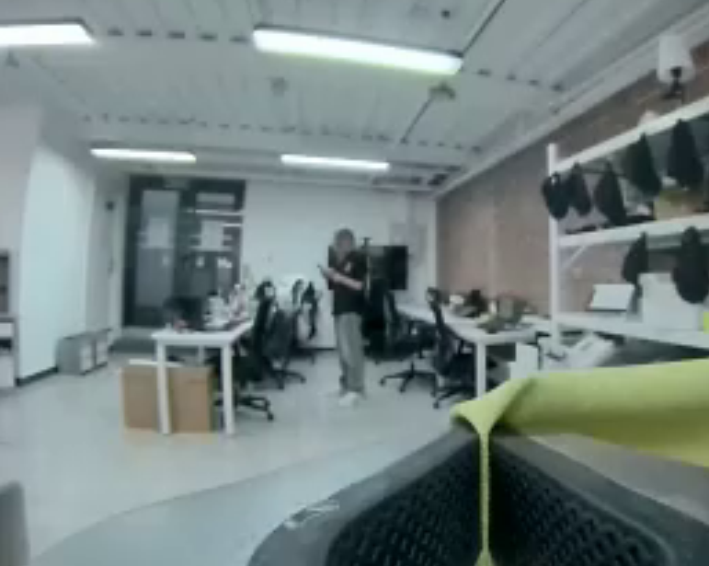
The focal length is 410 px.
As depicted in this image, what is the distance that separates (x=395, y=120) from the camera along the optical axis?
414.7 centimetres

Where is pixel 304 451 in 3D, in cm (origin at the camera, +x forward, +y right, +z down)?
(290.0, -36.7, 115.2)

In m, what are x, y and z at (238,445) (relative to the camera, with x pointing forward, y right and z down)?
(2.977, -0.836, 1.139)

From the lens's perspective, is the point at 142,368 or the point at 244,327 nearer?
the point at 142,368

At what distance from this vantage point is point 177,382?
3.188 meters

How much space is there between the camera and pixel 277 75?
10.842 ft

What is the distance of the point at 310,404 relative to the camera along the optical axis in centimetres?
393.9

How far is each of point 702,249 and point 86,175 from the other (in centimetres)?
606.4

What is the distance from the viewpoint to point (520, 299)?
3.393 meters

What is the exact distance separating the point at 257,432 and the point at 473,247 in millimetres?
3123

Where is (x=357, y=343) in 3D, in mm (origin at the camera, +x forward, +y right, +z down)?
(3966, 17, 566)

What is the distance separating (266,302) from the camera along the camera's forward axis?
3.532 meters

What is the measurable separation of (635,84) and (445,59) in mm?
1269

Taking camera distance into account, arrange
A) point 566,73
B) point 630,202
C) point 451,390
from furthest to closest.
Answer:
point 451,390
point 566,73
point 630,202

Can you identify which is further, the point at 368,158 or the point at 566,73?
the point at 368,158

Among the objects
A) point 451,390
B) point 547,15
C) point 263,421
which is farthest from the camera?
point 451,390

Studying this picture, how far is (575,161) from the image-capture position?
1.831m

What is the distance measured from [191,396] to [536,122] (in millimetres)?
3578

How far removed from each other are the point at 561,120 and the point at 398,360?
148.68 inches

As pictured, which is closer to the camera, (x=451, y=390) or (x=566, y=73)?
(x=566, y=73)

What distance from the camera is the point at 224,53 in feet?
9.356

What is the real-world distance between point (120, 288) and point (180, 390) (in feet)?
10.507

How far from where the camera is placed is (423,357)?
4.973 meters
